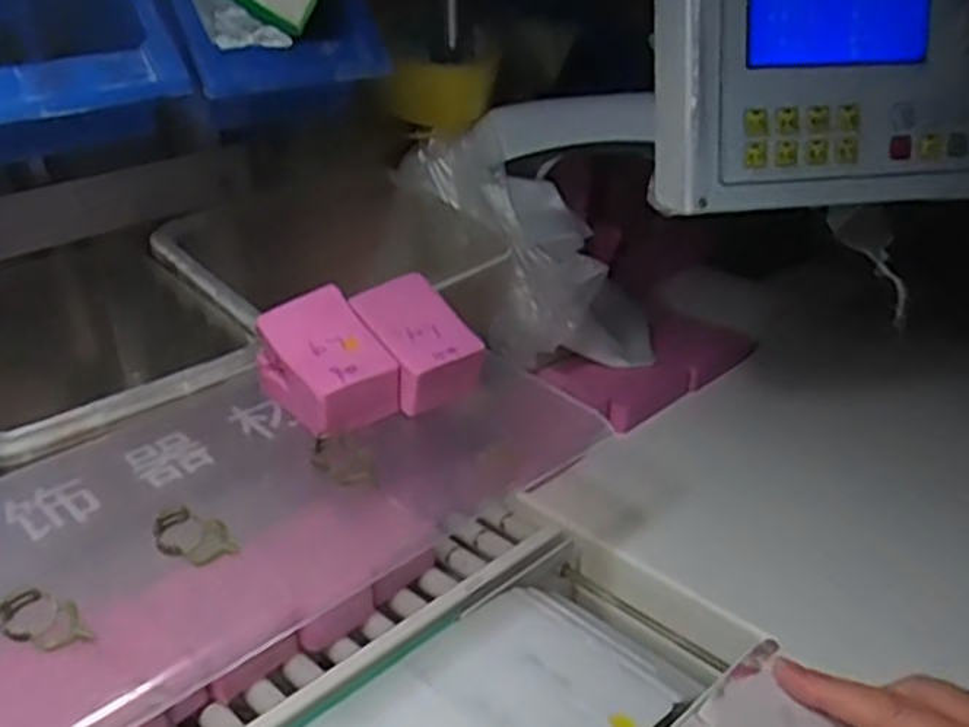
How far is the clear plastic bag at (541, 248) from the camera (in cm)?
69.5
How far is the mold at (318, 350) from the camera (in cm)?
48.7
